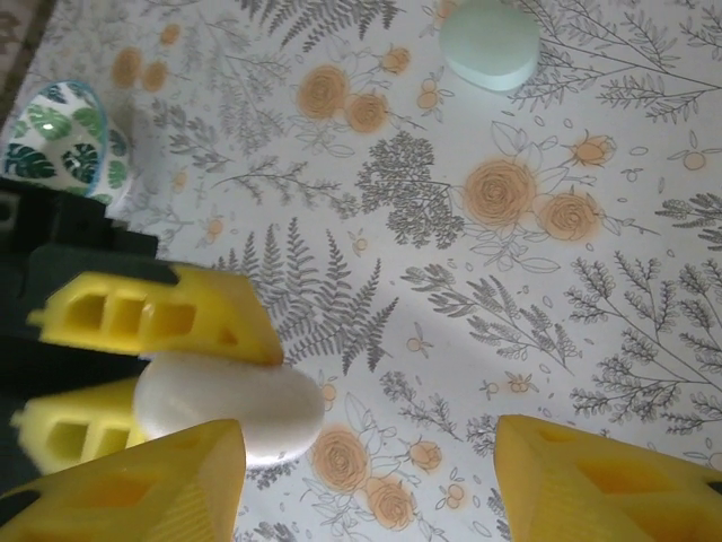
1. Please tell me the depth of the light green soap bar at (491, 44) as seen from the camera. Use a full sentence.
The distance from the camera to the light green soap bar at (491, 44) is 24.5 cm.
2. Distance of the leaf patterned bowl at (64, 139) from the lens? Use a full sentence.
Relative to the camera, the leaf patterned bowl at (64, 139) sits at a depth of 38.7 cm.
